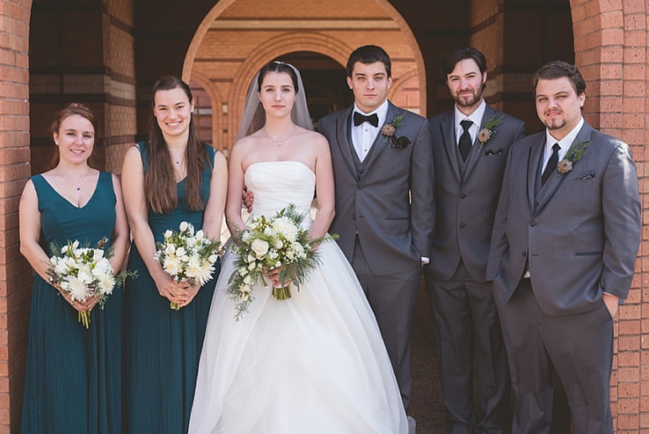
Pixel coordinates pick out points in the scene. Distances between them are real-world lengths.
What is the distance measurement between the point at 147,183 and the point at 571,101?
7.13 ft

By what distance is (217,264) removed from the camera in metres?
4.23

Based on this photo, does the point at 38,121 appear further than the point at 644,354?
Yes

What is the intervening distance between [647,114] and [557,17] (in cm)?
566

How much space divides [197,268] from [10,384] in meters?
1.32

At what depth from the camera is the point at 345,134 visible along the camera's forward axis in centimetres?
425

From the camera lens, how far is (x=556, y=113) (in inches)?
147

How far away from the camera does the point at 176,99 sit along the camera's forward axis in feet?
12.8

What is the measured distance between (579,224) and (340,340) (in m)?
1.32

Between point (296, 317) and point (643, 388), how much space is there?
6.50ft

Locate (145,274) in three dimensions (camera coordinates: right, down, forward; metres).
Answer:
(-0.95, 0.30, 3.99)

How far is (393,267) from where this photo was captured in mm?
4206

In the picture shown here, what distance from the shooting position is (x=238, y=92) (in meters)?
16.4

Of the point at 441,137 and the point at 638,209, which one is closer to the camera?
the point at 638,209

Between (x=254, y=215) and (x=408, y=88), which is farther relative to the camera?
(x=408, y=88)

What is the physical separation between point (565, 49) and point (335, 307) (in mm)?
6713

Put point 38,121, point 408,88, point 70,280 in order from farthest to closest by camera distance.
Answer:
point 408,88
point 38,121
point 70,280

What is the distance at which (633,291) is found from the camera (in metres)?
4.19

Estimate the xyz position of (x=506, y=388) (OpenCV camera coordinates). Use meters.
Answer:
(1.04, 0.97, 4.40)

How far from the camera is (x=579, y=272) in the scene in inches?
146

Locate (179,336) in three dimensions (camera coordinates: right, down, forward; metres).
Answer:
(-0.77, 0.63, 4.03)

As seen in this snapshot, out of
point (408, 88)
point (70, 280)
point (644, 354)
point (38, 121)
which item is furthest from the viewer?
point (408, 88)

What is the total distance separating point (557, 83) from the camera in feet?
12.2
